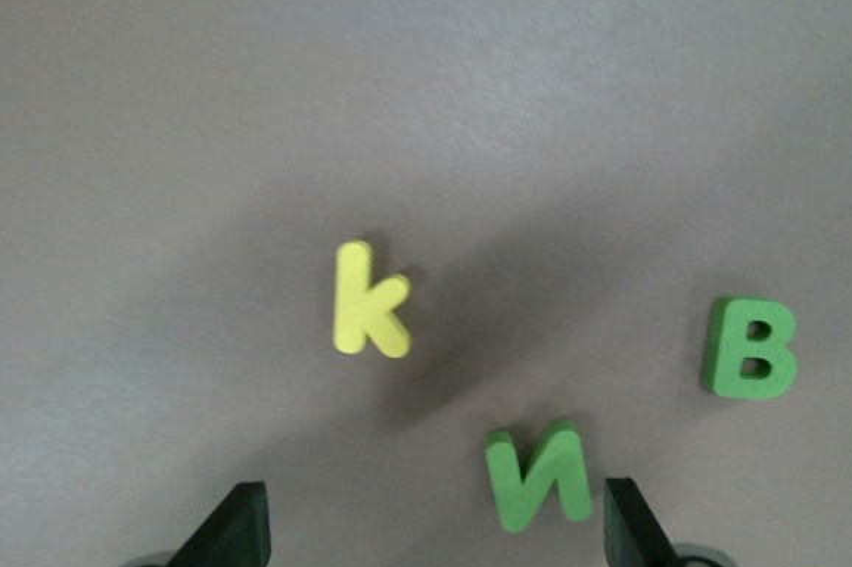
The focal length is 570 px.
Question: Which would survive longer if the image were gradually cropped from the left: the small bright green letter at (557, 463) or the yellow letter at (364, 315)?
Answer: The small bright green letter.

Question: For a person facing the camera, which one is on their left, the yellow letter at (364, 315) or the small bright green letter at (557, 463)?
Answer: The small bright green letter.

